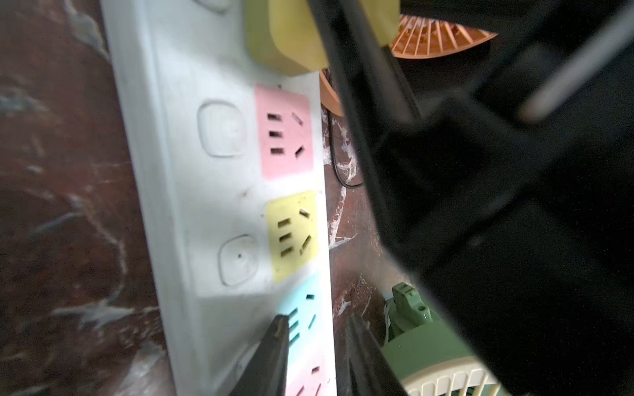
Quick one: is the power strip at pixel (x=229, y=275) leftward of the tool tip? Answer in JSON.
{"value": true}
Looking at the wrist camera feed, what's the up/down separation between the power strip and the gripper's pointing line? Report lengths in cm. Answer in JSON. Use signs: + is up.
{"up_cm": 3.1}
